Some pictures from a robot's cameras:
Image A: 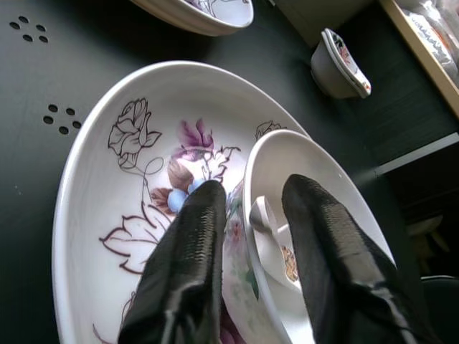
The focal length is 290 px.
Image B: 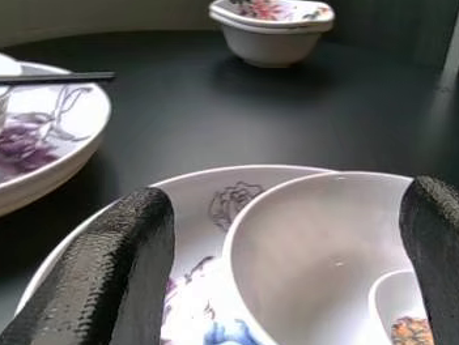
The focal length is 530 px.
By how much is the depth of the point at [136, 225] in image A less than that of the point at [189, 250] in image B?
0.136 metres
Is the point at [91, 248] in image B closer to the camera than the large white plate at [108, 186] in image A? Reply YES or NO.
YES
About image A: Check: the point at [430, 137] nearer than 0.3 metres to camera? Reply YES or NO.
NO
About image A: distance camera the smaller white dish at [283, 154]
approx. 0.171 metres
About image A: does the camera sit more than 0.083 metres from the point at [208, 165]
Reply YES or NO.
YES
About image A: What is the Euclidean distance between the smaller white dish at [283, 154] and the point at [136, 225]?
approx. 0.092 metres
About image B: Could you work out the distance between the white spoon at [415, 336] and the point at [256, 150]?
approx. 0.192 metres
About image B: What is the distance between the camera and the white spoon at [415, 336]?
approx. 0.212 metres
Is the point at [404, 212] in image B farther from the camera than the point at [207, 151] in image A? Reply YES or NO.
NO
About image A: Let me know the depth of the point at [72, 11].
approx. 0.162 metres
